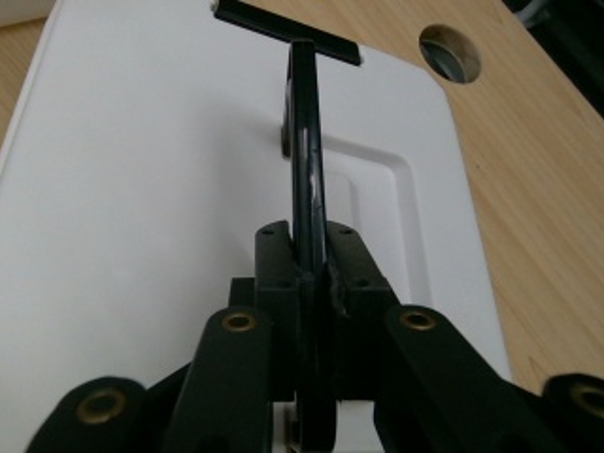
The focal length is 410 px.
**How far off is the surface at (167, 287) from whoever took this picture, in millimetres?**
142 mm

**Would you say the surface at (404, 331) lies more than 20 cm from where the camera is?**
no

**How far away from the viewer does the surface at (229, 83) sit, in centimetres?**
19.6 cm

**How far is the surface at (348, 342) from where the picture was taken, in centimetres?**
7.7 cm

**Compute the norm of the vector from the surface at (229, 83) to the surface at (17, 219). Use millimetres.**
113 mm

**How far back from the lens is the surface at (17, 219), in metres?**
0.125 m

